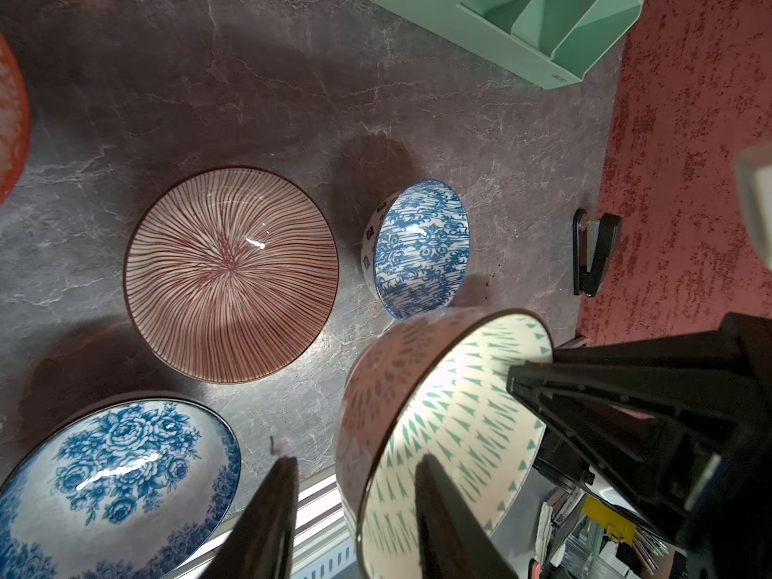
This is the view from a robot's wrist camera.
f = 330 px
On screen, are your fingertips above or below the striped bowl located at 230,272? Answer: below
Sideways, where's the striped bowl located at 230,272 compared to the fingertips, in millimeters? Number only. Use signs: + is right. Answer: -84
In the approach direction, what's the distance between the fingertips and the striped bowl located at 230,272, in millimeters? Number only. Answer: 138
